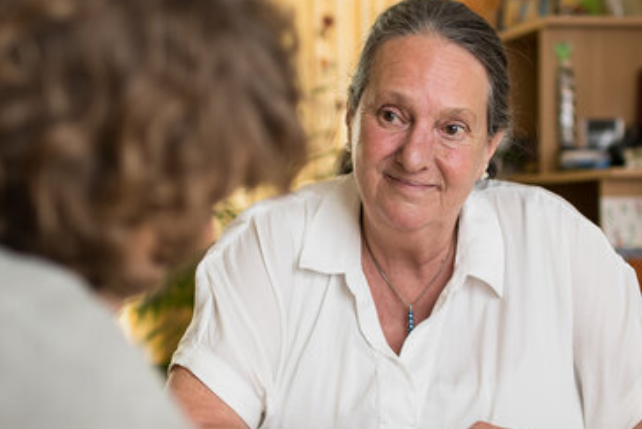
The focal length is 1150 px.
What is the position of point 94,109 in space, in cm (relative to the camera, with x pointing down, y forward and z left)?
(-6, 63, 12)

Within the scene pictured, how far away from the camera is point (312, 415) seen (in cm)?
168

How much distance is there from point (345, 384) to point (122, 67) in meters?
1.12

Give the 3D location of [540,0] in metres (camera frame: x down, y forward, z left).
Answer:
(-0.75, 4.08, -0.77)

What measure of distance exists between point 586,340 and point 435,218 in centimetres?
29

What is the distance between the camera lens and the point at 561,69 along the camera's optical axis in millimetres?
3577

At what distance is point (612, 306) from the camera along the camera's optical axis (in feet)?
5.65

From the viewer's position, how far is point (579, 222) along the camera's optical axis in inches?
70.6

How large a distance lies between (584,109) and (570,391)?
2084 millimetres

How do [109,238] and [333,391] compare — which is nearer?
[109,238]

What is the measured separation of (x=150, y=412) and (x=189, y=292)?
292cm

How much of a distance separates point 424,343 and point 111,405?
1152mm

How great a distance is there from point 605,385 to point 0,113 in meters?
1.27

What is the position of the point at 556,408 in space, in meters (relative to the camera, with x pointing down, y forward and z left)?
(0.29, 1.70, -0.35)

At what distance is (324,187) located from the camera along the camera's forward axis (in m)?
1.87

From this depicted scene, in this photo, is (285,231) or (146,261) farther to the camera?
(285,231)

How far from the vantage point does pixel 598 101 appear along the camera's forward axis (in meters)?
3.67

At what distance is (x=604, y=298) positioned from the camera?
1729 mm

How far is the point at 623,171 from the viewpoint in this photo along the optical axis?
10.7 feet

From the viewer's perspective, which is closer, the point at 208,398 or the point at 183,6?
the point at 183,6

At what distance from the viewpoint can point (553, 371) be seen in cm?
171
